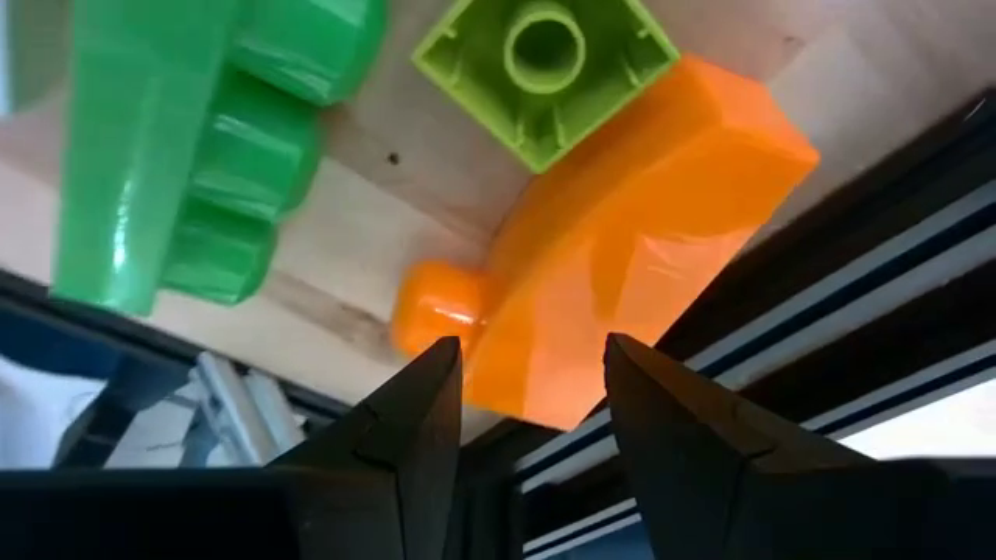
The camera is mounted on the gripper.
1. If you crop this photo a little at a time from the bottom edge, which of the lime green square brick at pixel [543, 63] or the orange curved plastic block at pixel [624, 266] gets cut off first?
the orange curved plastic block
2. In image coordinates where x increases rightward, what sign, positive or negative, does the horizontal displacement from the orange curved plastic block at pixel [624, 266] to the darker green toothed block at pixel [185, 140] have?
negative
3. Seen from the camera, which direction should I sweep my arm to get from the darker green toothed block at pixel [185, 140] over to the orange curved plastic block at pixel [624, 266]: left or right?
right
